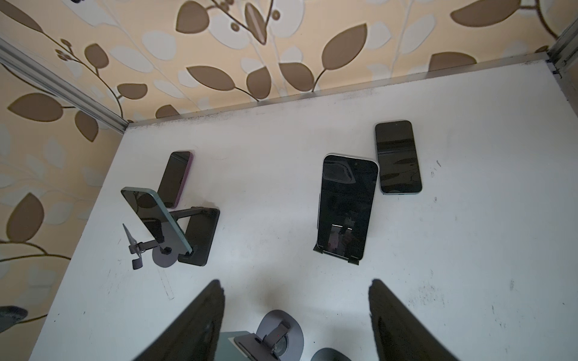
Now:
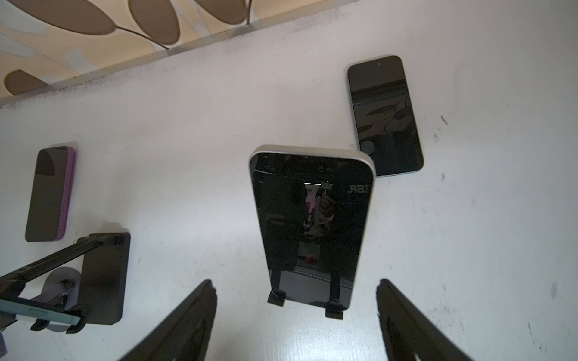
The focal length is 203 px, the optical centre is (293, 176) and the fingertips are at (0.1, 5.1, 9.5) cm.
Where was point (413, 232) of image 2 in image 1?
[412, 233]
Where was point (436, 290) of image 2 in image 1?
[425, 274]
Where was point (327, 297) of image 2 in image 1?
[349, 254]
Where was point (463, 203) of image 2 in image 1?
[449, 218]
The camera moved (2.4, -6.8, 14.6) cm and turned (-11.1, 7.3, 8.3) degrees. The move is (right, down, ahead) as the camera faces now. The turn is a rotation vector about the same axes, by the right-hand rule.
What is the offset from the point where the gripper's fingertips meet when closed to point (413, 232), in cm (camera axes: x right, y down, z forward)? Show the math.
Same point in image 1: (412, 233)
Lens distortion: small
With the camera's turn undone = (412, 233) rotated by (11.1, -7.3, -8.3) degrees = (381, 176)
Parallax in y = 176 − 232 = -56 px
Pixels from centre = 176 − 176 = 0 px
Depth = (focal length × move down − pixels from centre × move ahead) ÷ parallax = (203 × (-6.8) − 0 × 14.6) ÷ (-56) = (-1380.4 − 0) ÷ (-56) = -1380.4 ÷ (-56) = 24.7 cm
Right of the camera ≈ 14.6 cm
Down from the camera ≈ 6.4 cm
From the fingertips = (right, down, depth) − fingertips = (14.6, 6.4, 24.7) − (0.1, 5.1, 9.5) = (14.5, 1.3, 15.2) cm
If I closed now, would that point be between the fingertips? no
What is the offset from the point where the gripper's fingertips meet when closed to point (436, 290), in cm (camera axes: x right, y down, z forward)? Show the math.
Same point in image 1: (425, 274)
Lens distortion: small
With the camera's turn undone = (425, 274) rotated by (11.1, -7.3, -8.3) degrees = (393, 209)
Parallax in y = 209 − 290 = -81 px
Pixels from centre = 209 − 176 = 33 px
Depth = (focal length × move down − pixels from centre × move ahead) ÷ parallax = (203 × (-6.8) − 33 × 14.6) ÷ (-81) = (-1380.4 − 481.8) ÷ (-81) = -1862.2 ÷ (-81) = 23.0 cm
Right of the camera ≈ 16.2 cm
Down from the camera ≈ 12.1 cm
From the fingertips = (right, down, depth) − fingertips = (16.2, 12.1, 23.0) − (0.1, 5.1, 9.5) = (16.1, 7.0, 13.5) cm
If I closed now, would that point be between the fingertips? no
